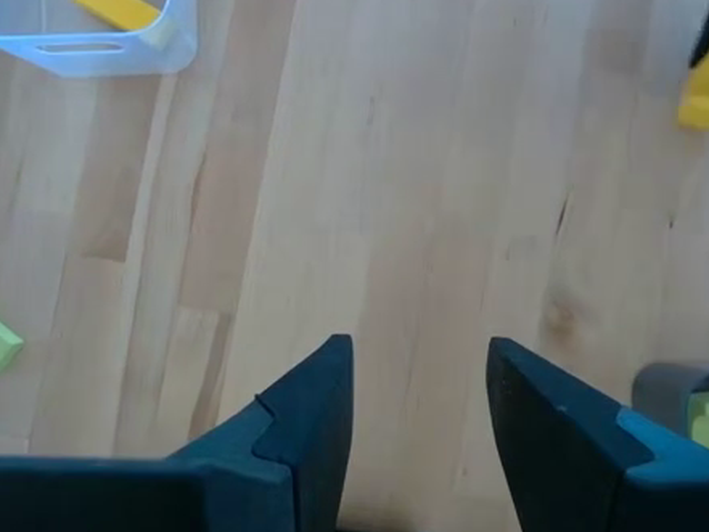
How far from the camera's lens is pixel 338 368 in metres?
0.087

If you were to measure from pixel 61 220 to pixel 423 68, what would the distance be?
0.309 metres

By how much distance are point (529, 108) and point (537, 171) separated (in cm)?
5.1

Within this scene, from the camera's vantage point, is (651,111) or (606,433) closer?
(606,433)

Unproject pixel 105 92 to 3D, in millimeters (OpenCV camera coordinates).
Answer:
(-197, -137, 418)

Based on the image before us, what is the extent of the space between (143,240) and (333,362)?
1.186 feet

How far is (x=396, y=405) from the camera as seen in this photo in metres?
0.402

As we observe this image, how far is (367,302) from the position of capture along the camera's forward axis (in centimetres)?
40.6

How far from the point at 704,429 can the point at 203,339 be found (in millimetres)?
368

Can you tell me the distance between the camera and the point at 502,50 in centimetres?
41.3

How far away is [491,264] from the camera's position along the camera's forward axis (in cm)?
40.5

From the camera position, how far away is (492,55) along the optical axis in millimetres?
413

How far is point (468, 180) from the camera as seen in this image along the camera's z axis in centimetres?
40.9

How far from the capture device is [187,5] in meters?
0.404

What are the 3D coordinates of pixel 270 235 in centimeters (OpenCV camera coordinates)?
(-6.5, -2.4, 41.0)

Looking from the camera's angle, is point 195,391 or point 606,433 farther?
point 195,391

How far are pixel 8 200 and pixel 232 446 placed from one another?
442 millimetres

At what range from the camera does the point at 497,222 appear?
407 millimetres

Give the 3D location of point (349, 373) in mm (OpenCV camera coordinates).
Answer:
(-1, 19, 91)

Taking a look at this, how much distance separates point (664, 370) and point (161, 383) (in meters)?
0.387

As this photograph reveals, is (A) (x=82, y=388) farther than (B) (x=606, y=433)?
Yes
